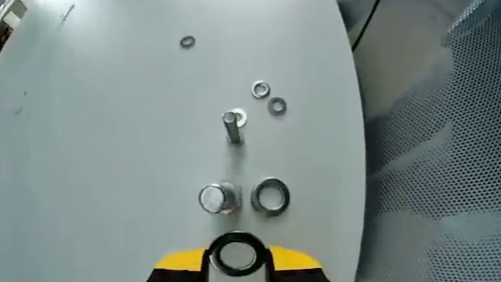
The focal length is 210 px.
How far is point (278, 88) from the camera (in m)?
0.21
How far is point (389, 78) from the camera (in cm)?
18.0
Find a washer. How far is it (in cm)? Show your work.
Location: (271, 182)
Edge pixels: (257, 184), (284, 210)
Apparent span = √((284 - 257)² + (210 - 184)²) = 37 px
True span ≈ 3.6 cm
Distance from the camera = focal length × true span / apparent span = 210 × 3.6 / 37 = 20.4 cm
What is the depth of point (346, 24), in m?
0.24
